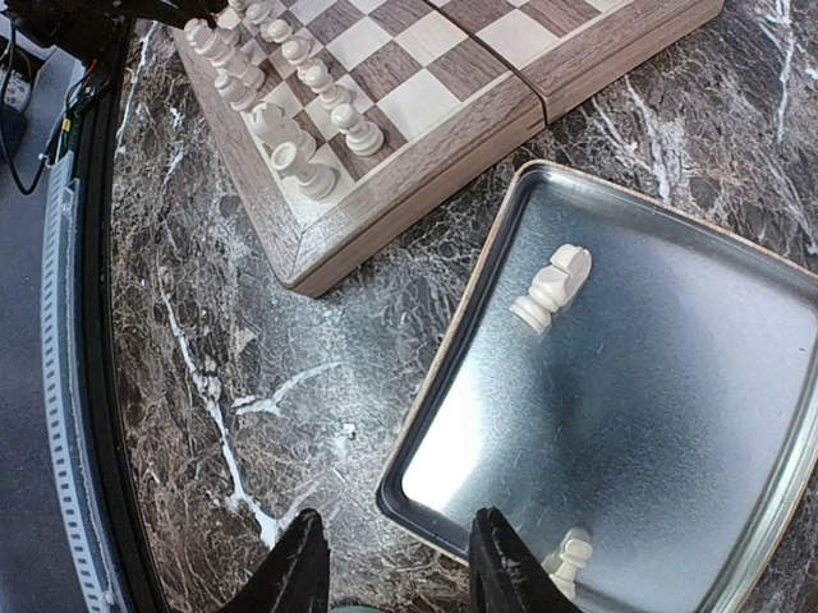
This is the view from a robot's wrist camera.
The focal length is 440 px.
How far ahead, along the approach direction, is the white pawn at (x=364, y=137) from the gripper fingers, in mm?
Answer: ~134 mm
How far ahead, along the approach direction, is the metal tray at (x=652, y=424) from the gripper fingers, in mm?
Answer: ~56 mm
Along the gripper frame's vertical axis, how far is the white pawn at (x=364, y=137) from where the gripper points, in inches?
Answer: 3.0 in up
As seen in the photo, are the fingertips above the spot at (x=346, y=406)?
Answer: no
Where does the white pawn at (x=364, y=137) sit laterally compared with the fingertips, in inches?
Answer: 0.6 in left
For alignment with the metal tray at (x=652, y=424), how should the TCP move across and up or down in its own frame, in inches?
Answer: 4.0 in right, 0.8 in down
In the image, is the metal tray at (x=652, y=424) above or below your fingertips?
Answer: above
